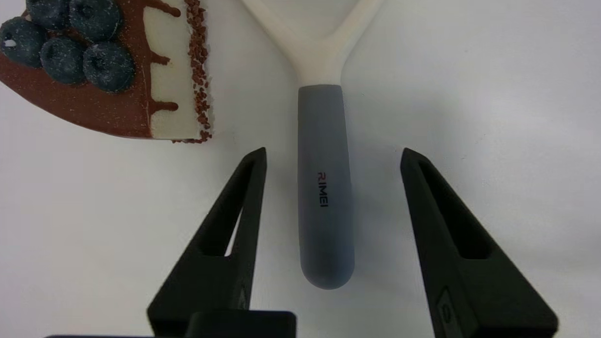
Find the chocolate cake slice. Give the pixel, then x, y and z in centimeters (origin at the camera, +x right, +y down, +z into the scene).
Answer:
(101, 69), at (-6.1, -3.1, 9.7)

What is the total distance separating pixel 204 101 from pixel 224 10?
4.1cm

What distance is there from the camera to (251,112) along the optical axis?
141mm

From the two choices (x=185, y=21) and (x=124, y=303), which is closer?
(x=185, y=21)

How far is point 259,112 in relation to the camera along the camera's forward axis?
0.14m

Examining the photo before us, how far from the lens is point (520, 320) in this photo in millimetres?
70

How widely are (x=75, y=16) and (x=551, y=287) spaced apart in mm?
193

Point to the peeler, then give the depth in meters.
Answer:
(324, 190), 0.133 meters

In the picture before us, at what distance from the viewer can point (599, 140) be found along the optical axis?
113 millimetres

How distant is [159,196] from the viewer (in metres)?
0.16

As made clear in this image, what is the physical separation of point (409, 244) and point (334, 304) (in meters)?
0.04

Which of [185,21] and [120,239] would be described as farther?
[120,239]

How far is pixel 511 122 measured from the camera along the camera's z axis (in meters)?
0.12

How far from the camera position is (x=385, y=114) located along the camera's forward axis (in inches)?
5.04

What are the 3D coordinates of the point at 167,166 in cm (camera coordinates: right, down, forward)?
(-6.4, -0.1, 15.4)

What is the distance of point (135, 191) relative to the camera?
0.16 meters

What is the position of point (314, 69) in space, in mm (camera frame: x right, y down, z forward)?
(6, -40, 126)

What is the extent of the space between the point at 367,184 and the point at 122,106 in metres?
0.10
